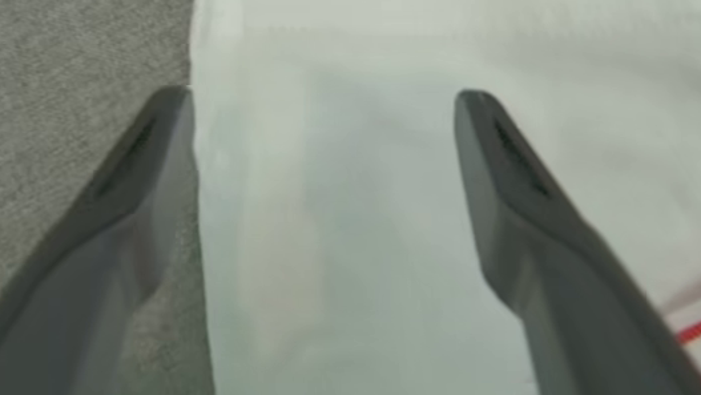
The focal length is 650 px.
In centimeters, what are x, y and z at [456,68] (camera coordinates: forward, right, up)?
(14.7, 2.5, 3.0)

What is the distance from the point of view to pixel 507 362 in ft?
0.484

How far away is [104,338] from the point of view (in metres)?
0.074

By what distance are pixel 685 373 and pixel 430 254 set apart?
0.264 ft

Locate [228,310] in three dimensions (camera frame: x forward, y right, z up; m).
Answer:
(0.143, -0.026, -0.023)

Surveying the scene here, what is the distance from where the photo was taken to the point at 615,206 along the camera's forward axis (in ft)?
0.481

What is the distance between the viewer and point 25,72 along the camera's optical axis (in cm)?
14.2

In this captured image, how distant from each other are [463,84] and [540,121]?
1.9cm

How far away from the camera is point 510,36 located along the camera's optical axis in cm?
14.9

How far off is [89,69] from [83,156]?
0.78 inches

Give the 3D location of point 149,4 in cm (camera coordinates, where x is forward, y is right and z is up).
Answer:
(14.4, -4.7, 4.5)

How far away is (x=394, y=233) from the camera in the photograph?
14.6cm

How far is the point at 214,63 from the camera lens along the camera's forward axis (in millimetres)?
144

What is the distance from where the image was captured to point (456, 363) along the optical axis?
0.482 ft

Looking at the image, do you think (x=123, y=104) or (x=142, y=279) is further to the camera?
(x=123, y=104)

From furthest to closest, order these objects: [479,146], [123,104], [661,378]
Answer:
[123,104] > [479,146] > [661,378]

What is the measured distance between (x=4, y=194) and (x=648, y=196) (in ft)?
0.461

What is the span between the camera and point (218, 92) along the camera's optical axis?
0.470ft

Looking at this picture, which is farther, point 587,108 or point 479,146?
point 587,108

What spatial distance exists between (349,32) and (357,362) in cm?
7.2

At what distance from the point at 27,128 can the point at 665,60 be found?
145 millimetres

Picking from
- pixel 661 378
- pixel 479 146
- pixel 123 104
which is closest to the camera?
pixel 661 378
